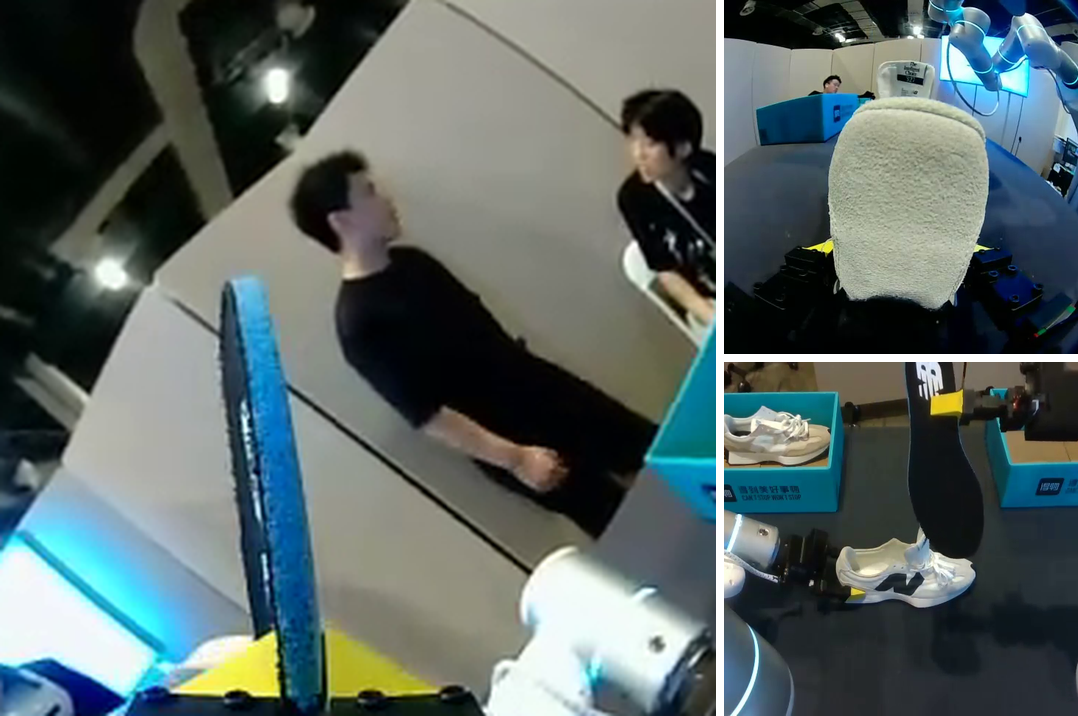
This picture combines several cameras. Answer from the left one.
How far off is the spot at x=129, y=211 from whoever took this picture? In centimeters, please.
About 503.4 centimeters
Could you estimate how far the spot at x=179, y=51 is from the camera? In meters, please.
About 4.165 meters
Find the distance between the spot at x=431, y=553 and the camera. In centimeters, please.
About 168.0 centimeters
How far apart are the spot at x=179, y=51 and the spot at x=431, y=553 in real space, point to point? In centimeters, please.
About 431.4 centimeters
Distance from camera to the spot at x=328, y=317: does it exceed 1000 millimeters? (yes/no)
Yes
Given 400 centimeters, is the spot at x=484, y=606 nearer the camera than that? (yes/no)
Yes
